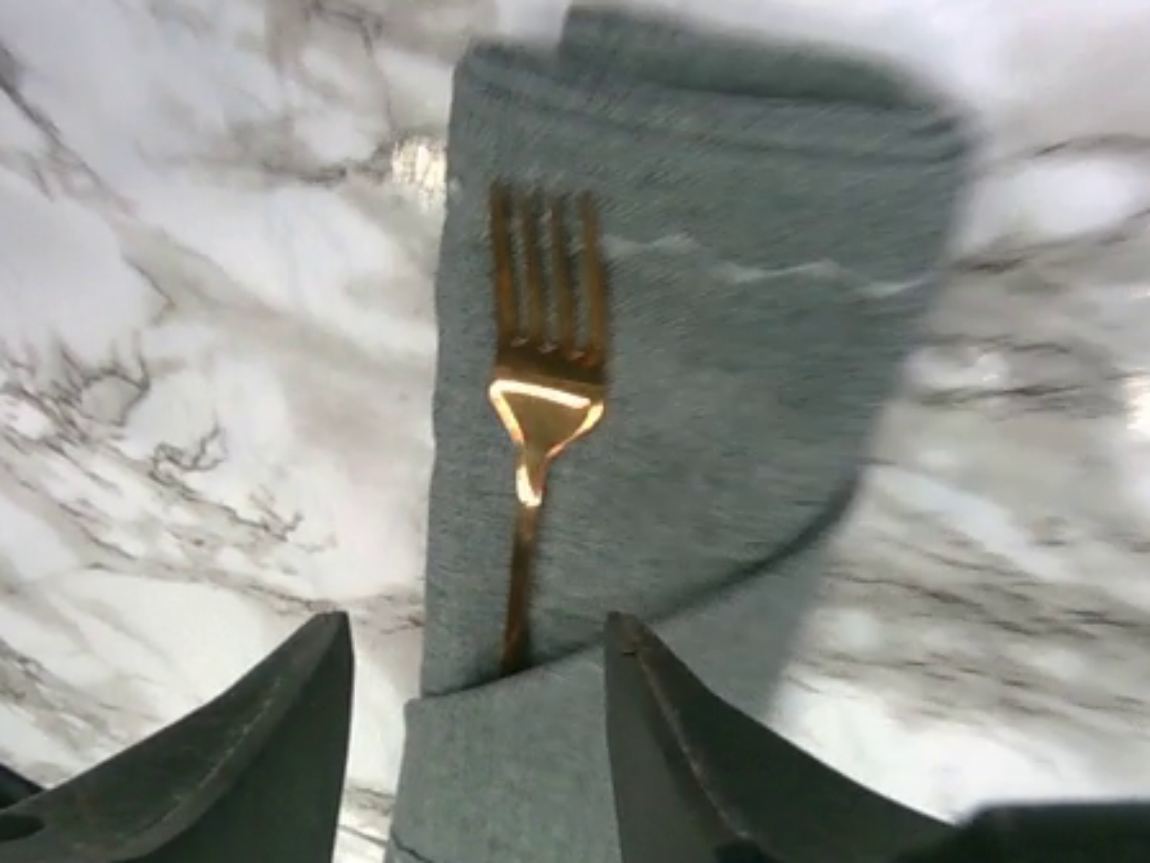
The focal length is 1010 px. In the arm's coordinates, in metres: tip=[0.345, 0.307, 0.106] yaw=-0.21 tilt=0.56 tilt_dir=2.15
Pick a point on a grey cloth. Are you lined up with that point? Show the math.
Grey cloth: pixel (776, 186)
Where the gripper would land: (617, 464)
Offset right in the image ≈ 0.028 m
Offset up in the image ≈ 0.057 m
Image right, in the arm's axes = (cos(yaw), sin(yaw)) = (cos(-0.21), sin(-0.21)) = (0.978, -0.208)
Image up, in the arm's axes = (-sin(yaw), cos(yaw)) = (0.208, 0.978)
Move = offset right * image right + offset up * image up = 0.028 * (0.978, -0.208) + 0.057 * (0.208, 0.978) = (0.039, 0.050) m
New position = tip + move = (0.345, 0.307) + (0.039, 0.050) = (0.384, 0.357) m
Length of the move = sqrt(0.039^2 + 0.050^2) = 0.063 m
Lined up (within 0.02 m)? 0.063 >= 0.02, so no
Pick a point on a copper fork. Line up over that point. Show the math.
Copper fork: pixel (548, 383)
Where the gripper would land: (617, 464)
Offset right in the image ≈ -0.015 m
Offset up in the image ≈ 0.015 m
Image right, in the arm's axes = (cos(yaw), sin(yaw)) = (cos(-0.21), sin(-0.21)) = (0.978, -0.208)
Image up, in the arm's axes = (-sin(yaw), cos(yaw)) = (0.208, 0.978)
Move = offset right * image right + offset up * image up = -0.015 * (0.978, -0.208) + 0.015 * (0.208, 0.978) = (-0.012, 0.018) m
New position = tip + move = (0.345, 0.307) + (-0.012, 0.018) = (0.333, 0.325) m
Length of the move = sqrt((-0.012)^2 + 0.018^2) = 0.022 m
Lined up already (within 0.02 m)? 0.022 >= 0.02, so no
